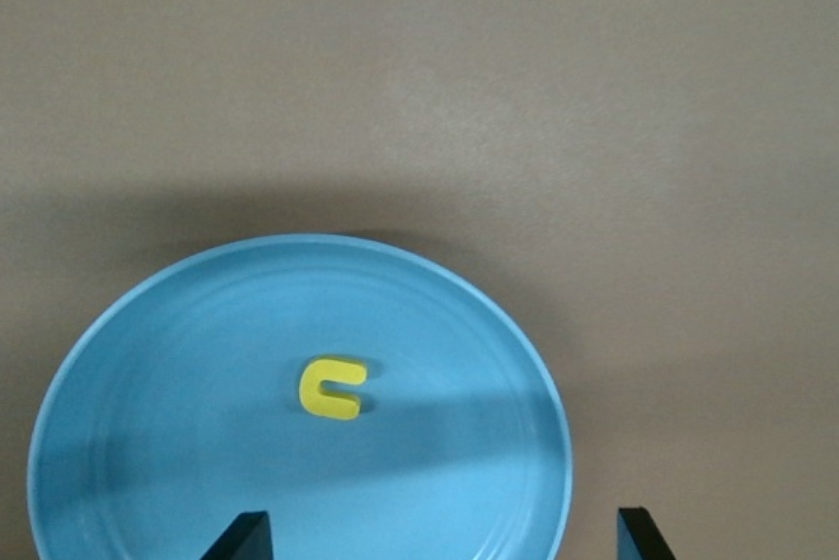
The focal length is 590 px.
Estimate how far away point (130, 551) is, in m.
0.227
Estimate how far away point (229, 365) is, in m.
0.223
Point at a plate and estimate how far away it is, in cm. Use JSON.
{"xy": [417, 512], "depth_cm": 24.6}
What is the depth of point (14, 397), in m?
0.218
